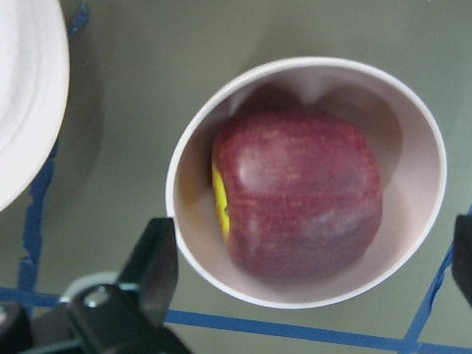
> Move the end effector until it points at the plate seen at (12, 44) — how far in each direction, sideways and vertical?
Move 129 mm to the left and 63 mm up.
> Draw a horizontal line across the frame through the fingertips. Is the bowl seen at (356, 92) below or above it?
In the frame, the bowl seen at (356, 92) is above the fingertips.
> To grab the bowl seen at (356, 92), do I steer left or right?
Pretty sure it's right.
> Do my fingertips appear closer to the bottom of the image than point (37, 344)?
No.
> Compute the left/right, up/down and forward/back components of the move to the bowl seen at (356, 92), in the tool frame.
The fingertips will meet the bowl seen at (356, 92) after a gripper-frame move of 22 mm to the right, 41 mm up and 63 mm forward.
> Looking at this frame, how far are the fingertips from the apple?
About 26 mm straight-line.
